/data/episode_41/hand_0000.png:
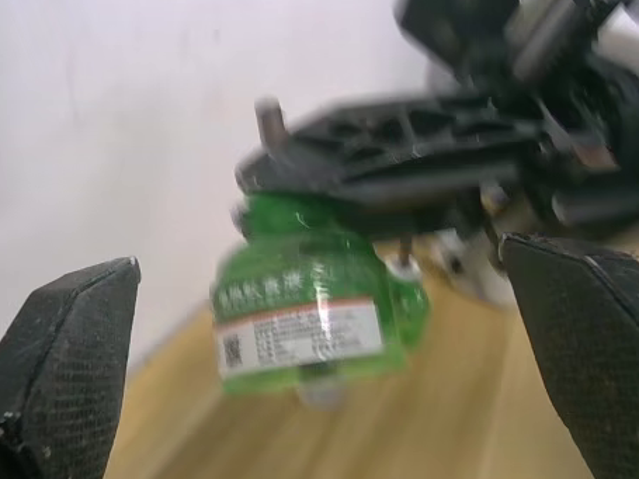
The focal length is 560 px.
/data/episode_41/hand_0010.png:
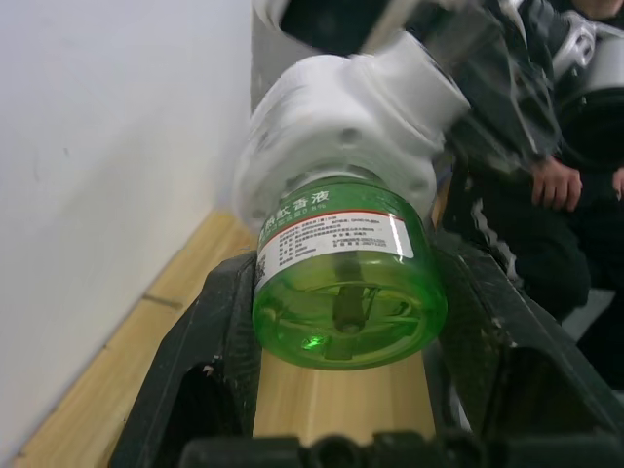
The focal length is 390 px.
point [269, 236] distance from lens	8.4 centimetres
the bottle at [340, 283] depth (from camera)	7.1 centimetres
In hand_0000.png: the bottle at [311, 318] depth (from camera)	11.7 centimetres
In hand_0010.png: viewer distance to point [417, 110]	9.4 centimetres
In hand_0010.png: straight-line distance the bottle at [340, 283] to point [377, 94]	4.8 centimetres
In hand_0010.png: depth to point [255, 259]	8.6 centimetres
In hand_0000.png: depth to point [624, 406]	7.3 centimetres
